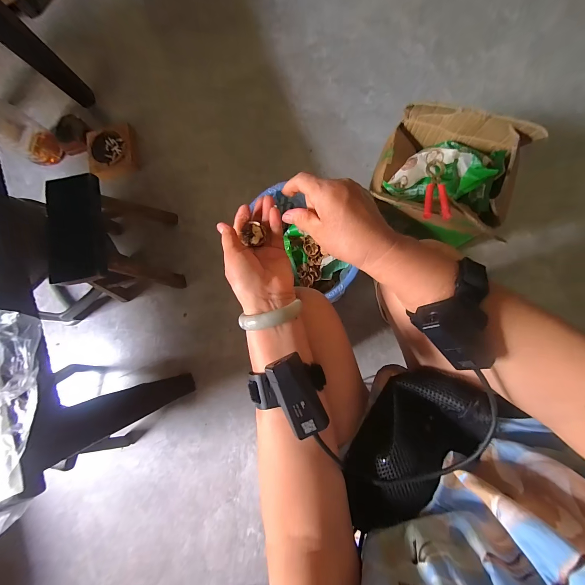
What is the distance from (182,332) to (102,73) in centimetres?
101.5

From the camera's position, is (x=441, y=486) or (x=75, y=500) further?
(x=75, y=500)

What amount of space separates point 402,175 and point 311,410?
546 mm

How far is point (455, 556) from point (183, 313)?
84.6 centimetres

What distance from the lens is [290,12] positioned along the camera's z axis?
955 mm

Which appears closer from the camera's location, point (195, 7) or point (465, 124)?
point (465, 124)

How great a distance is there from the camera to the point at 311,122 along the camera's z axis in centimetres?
89.0

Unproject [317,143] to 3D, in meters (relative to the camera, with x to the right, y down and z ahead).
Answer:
(0.082, -0.496, 0.884)

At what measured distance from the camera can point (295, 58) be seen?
92.2cm

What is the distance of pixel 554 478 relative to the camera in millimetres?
227

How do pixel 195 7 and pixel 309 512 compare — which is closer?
pixel 309 512

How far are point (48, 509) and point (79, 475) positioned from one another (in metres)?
0.127

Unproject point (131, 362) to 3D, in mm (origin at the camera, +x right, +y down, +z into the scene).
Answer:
(-558, 242, 919)

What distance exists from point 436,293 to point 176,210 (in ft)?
2.981

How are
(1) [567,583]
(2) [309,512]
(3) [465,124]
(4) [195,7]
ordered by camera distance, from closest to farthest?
1. (1) [567,583]
2. (2) [309,512]
3. (3) [465,124]
4. (4) [195,7]

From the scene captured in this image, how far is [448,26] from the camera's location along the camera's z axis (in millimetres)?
902

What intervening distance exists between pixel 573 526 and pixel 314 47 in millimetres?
1276

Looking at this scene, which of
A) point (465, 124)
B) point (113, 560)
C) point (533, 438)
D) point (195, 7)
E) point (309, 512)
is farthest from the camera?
point (195, 7)

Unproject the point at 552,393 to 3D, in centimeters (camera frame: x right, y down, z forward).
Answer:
(21.9, 8.5, 22.3)

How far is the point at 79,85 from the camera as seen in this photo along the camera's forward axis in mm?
963

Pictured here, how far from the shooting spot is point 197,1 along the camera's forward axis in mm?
934

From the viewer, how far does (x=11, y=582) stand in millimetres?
1096

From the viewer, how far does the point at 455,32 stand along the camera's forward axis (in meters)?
0.898
